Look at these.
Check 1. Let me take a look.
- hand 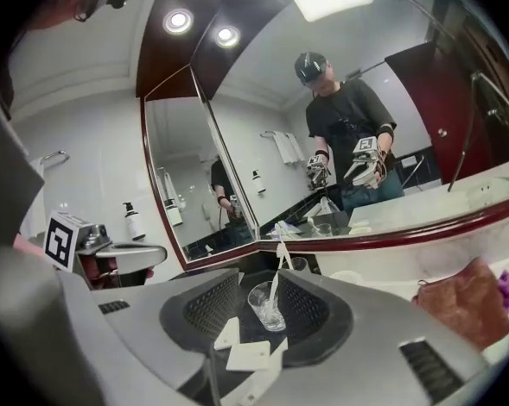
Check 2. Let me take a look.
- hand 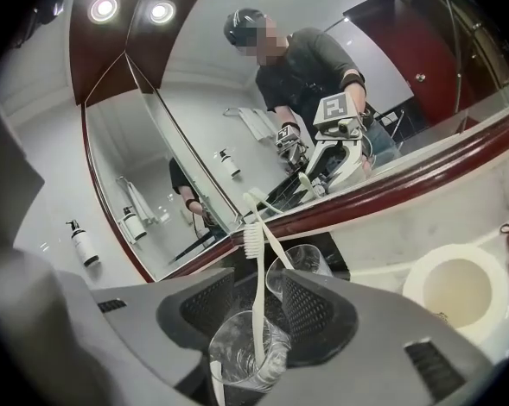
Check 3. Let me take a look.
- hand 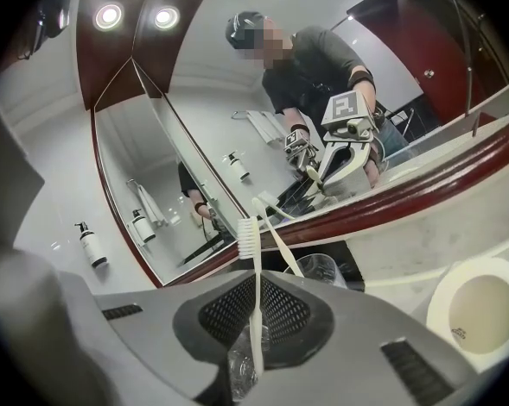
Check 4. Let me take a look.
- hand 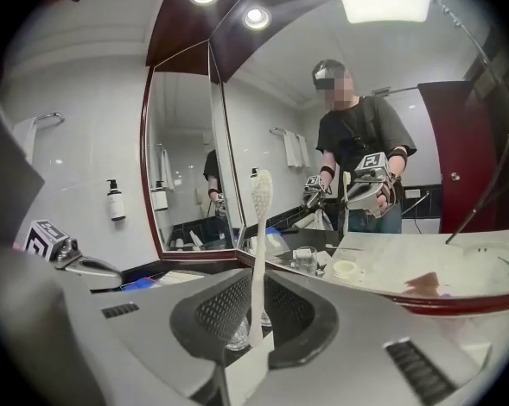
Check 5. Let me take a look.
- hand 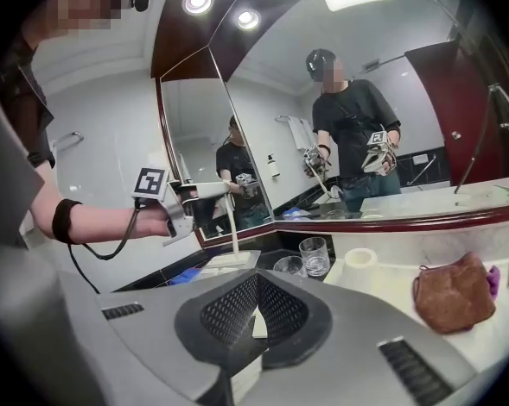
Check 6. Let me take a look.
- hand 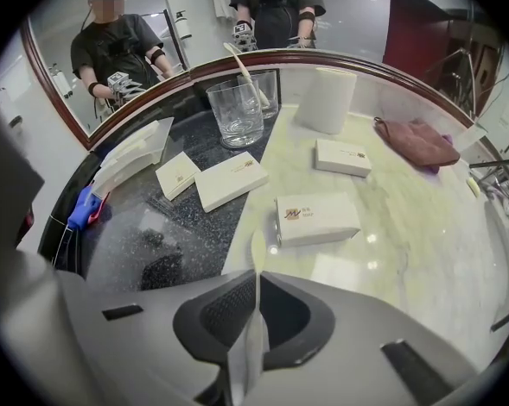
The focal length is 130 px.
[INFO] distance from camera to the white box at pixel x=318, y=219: 9.4 centimeters
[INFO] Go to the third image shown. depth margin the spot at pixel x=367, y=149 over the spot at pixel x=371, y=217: 6.3 centimeters
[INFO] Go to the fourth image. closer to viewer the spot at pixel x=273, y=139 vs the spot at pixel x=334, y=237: The spot at pixel x=334, y=237
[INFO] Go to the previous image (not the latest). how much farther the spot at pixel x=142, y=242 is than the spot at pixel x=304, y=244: 10.1 centimeters
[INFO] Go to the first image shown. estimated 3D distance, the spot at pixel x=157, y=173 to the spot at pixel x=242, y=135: 72.7 centimeters
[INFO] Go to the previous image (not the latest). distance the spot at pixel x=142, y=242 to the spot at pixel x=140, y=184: 45.0 centimeters
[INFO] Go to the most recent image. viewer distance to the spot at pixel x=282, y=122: 23.6 centimeters
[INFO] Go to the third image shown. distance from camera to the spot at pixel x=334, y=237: 13.7 centimeters
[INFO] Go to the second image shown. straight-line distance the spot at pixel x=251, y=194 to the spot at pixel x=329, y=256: 15.4 centimeters
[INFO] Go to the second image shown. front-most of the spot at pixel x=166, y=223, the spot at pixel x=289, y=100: The spot at pixel x=289, y=100
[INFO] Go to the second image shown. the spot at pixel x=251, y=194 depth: 20.5 centimeters
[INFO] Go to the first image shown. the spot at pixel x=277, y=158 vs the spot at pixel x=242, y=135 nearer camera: The spot at pixel x=242, y=135
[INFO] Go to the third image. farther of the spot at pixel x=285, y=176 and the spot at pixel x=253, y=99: The spot at pixel x=253, y=99
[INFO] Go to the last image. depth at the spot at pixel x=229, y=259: 11.8 centimeters
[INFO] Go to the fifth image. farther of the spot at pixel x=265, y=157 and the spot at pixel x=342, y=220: The spot at pixel x=265, y=157
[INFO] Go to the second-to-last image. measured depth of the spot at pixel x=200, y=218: 27.7 centimeters
